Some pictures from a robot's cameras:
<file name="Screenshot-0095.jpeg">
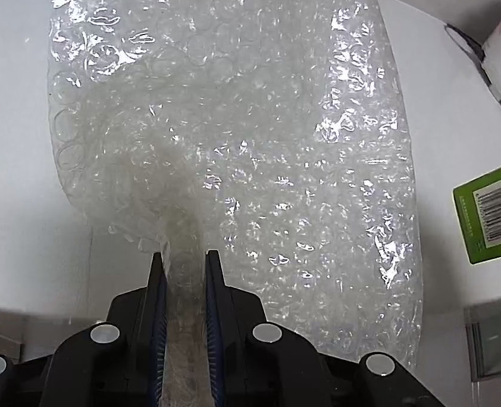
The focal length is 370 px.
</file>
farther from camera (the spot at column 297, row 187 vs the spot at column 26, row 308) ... spot at column 26, row 308
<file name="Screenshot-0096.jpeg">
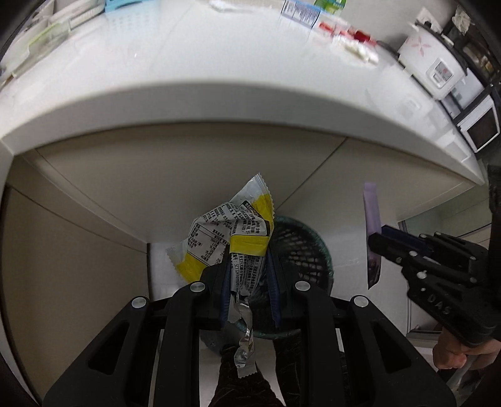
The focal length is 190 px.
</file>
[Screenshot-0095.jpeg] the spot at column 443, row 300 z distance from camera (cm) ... 29
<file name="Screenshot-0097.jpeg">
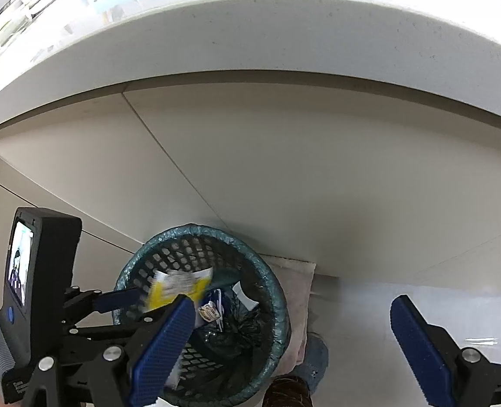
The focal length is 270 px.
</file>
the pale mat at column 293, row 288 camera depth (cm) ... 55
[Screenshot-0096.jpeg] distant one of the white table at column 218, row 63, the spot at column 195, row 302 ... white table at column 218, row 63
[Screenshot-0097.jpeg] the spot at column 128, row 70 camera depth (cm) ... 12
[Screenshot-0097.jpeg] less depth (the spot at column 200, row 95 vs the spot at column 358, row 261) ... spot at column 200, row 95
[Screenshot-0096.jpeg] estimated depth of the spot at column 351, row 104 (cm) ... 13
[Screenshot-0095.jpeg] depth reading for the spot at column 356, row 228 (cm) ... 15
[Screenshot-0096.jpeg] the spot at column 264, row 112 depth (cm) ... 13
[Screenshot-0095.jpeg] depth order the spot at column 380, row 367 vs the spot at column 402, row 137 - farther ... spot at column 402, row 137
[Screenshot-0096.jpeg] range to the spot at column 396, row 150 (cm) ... 22
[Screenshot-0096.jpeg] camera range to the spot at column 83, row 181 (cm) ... 21
